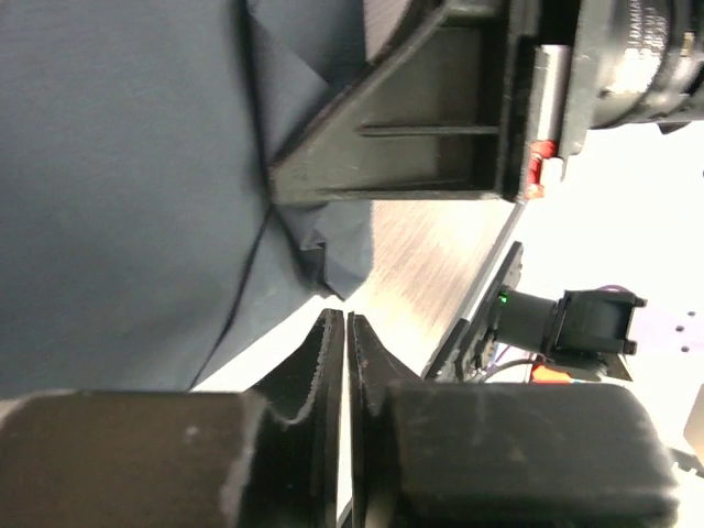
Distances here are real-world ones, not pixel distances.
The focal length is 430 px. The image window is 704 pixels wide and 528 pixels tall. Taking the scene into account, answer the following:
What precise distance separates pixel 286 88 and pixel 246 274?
0.07 meters

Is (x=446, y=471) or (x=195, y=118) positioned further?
(x=195, y=118)

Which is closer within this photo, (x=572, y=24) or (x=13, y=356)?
(x=13, y=356)

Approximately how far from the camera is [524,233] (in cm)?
57.3

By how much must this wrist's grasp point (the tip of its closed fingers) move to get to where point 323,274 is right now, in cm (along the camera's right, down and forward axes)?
(-1.0, -1.5, 4.5)

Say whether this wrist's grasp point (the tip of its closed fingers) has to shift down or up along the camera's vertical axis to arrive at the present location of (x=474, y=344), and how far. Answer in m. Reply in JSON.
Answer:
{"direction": "down", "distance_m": 0.064}

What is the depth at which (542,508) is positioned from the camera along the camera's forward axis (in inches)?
1.13

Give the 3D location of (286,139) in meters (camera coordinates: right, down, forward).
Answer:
(-0.023, -0.044, 0.151)

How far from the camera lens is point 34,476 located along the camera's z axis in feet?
0.10

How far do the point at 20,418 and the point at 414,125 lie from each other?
0.14 metres

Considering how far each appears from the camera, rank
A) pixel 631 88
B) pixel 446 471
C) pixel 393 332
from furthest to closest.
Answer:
pixel 393 332
pixel 631 88
pixel 446 471

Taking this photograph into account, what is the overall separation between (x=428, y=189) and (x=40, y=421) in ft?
0.46

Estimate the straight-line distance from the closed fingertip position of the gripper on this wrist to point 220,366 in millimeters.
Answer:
55

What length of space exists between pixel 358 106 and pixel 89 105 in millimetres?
78

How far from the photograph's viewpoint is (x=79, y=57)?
0.340ft

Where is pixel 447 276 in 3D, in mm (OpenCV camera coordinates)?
(79, 9, 362)

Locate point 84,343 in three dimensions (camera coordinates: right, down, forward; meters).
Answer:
(-0.076, 0.022, 0.120)

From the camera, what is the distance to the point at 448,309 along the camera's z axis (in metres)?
0.39

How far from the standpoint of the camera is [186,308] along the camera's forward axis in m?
0.15

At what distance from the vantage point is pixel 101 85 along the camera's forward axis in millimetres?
109

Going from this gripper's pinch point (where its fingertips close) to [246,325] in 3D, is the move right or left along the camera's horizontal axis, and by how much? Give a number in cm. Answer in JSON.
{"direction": "left", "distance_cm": 3.9}

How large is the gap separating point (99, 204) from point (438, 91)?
11.2 cm

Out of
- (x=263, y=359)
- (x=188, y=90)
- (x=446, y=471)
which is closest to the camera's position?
(x=446, y=471)

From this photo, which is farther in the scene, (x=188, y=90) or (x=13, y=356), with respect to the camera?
(x=188, y=90)

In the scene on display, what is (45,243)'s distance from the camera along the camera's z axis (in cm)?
10.7

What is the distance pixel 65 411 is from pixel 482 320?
0.46 meters

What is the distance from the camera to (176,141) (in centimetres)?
13.0
